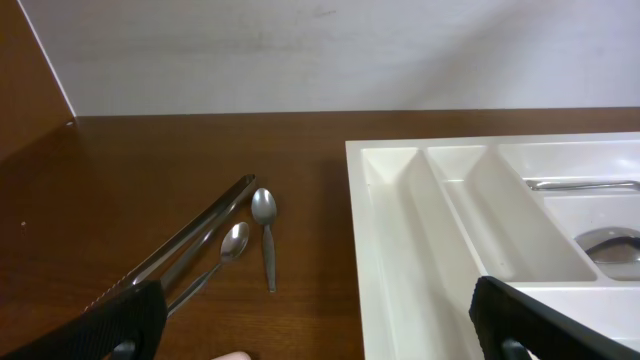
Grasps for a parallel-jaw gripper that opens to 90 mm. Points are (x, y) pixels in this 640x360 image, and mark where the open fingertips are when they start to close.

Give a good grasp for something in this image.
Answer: [[224, 230], [254, 257]]

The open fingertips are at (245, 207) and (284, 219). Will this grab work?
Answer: Yes

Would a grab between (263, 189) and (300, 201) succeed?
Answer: No

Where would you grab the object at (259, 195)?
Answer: [[244, 217], [285, 208]]

